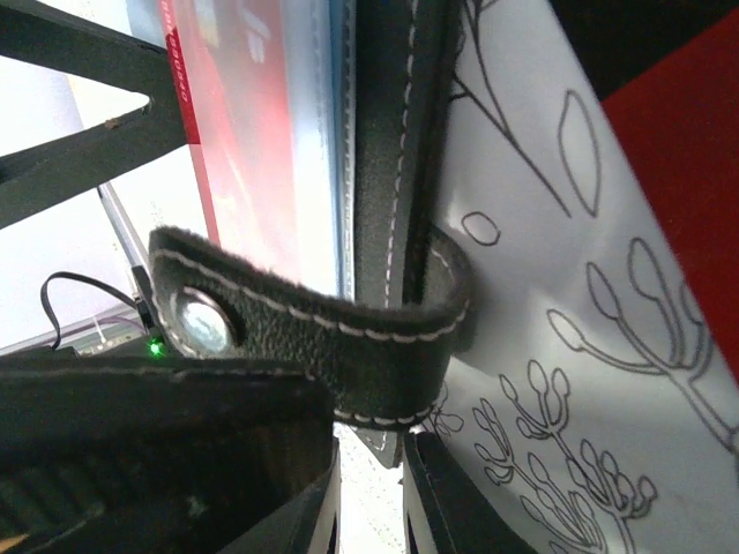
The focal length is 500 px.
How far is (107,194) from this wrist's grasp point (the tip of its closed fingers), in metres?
0.518

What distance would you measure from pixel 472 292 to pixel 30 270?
727mm

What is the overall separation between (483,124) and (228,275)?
33mm

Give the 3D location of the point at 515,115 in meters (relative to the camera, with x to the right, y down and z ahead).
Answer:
(0.015, -0.017, 0.051)

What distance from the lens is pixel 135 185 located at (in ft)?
1.026

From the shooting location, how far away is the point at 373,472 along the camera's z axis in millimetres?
126

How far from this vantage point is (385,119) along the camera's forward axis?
62 mm

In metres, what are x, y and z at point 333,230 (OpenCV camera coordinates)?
(-0.006, -0.007, 0.078)

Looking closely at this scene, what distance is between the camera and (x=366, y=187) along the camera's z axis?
69mm

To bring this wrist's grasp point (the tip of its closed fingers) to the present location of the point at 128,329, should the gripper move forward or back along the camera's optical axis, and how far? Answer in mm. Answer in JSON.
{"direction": "forward", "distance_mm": 665}

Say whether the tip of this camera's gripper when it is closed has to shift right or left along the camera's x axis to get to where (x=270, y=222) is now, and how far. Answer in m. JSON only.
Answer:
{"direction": "left", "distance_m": 0.021}

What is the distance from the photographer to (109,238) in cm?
67.6

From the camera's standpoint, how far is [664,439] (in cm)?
4.9

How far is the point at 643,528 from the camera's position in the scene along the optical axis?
55mm

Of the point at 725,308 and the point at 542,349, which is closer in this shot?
the point at 725,308

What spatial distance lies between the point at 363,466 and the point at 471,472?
0.172 feet

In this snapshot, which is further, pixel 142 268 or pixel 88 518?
pixel 142 268

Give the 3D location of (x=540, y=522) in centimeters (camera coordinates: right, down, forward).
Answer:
(2.5, 3.6, 7.2)

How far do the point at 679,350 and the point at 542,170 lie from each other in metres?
0.021

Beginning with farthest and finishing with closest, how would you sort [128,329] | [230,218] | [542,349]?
[128,329]
[230,218]
[542,349]

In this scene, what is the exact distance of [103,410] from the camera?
0.124 ft

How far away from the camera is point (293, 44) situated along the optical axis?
66 mm

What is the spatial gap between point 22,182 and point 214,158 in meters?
0.051

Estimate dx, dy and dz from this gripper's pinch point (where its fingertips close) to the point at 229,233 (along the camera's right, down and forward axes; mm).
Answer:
(-34, -45, 20)

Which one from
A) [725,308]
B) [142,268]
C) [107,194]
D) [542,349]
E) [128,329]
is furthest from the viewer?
[128,329]

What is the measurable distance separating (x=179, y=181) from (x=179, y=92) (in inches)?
3.60

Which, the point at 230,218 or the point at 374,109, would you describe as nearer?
the point at 374,109
